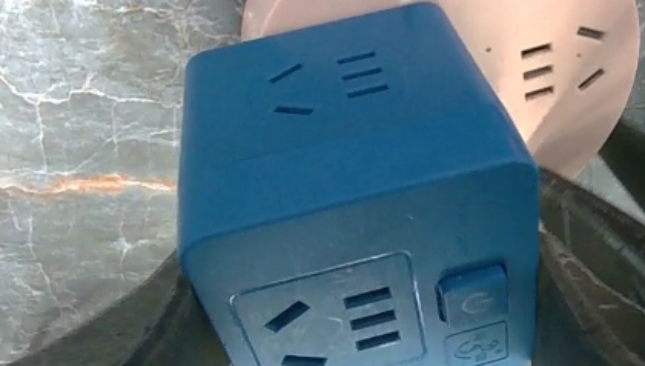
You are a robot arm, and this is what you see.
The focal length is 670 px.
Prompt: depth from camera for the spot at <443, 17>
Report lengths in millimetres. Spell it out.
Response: One hundred thirty-six millimetres.

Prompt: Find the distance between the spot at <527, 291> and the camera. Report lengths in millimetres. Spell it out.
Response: One hundred nineteen millimetres.

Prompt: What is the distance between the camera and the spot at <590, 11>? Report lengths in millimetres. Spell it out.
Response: One hundred fifty-two millimetres.

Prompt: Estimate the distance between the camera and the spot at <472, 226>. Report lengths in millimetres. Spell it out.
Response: One hundred eight millimetres.

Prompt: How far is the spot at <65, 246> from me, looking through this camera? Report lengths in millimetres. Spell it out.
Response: Two hundred eighteen millimetres.

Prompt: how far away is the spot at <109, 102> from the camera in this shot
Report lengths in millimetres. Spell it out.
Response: One hundred eighty-eight millimetres.

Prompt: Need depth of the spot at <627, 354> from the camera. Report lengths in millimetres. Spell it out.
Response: Eighty-two millimetres.

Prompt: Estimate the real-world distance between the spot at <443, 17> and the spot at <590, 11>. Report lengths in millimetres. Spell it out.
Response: Forty-two millimetres.

